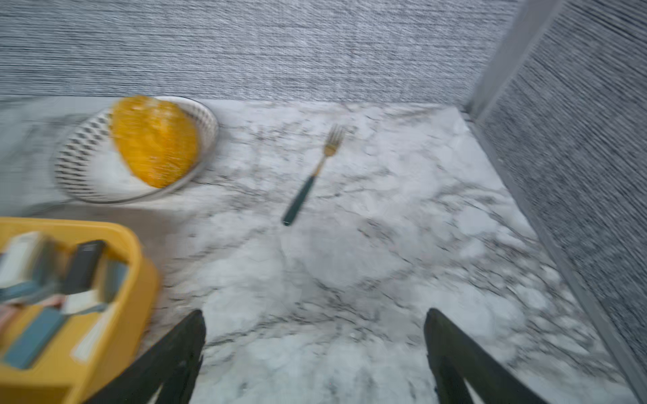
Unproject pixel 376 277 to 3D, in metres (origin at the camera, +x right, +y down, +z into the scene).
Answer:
(0.071, 0.089, 0.265)

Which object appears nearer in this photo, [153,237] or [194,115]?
[153,237]

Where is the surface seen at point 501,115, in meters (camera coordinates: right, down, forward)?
(0.355, -0.143, 0.431)

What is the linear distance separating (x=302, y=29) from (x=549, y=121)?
419mm

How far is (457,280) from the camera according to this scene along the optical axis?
0.875 ft

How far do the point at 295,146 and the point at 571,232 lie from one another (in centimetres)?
41.5

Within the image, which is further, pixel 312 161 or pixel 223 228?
pixel 312 161

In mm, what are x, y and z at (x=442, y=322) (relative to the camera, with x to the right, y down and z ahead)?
(48, 44, 85)

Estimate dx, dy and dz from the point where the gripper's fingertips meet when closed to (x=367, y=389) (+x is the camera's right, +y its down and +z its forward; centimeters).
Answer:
(4.7, 11.4, 11.2)

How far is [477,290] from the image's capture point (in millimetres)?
261

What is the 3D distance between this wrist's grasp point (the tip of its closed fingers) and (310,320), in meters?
0.159

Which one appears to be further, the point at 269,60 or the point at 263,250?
the point at 269,60

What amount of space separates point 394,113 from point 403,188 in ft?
0.595

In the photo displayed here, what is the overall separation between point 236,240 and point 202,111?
0.224 meters

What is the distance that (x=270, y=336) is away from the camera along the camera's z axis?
228 mm

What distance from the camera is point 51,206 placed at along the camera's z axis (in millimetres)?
310

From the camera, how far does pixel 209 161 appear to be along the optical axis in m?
0.358

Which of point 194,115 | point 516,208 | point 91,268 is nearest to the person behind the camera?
point 91,268

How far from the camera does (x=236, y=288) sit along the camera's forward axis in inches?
9.93

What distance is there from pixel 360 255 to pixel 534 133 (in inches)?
14.40

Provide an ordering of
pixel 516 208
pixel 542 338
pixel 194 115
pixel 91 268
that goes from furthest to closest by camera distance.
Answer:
pixel 194 115 > pixel 516 208 > pixel 542 338 > pixel 91 268

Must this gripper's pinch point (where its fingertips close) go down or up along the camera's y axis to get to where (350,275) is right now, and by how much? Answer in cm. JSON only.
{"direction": "down", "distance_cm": 3.6}

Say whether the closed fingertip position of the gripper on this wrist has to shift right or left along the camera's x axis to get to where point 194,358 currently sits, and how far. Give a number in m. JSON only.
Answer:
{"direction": "left", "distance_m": 0.048}

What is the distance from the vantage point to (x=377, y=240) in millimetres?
293

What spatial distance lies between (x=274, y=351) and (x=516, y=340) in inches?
9.76

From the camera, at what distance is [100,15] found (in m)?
0.364

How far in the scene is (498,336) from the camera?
0.235m
